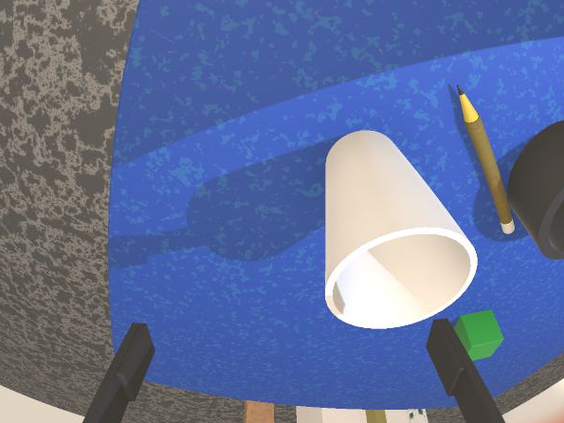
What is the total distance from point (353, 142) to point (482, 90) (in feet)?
0.287

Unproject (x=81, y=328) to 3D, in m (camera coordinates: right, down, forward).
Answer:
(-1.222, 0.701, 1.777)

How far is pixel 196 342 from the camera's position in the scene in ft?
1.137

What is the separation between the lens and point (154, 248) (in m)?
0.254

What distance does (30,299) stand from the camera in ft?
5.289

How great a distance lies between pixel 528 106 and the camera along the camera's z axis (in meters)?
0.176

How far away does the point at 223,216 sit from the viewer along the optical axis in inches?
9.22

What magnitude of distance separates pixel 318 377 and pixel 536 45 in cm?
41.7

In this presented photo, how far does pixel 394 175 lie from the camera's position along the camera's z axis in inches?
5.71

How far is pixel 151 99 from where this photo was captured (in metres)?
0.179

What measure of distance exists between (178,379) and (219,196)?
1.058 feet

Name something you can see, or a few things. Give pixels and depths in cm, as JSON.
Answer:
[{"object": "pen", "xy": [487, 161], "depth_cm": 19.2}, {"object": "block", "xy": [479, 334], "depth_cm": 30.2}, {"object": "cup", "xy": [379, 213], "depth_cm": 12.6}]

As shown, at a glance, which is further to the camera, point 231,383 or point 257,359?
point 231,383

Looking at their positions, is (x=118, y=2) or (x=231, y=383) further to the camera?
(x=118, y=2)

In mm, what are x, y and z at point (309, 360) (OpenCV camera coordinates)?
(31, 173, 374)

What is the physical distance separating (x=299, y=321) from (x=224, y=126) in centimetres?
20.4

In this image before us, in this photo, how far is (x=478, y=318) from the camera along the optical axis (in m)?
0.317
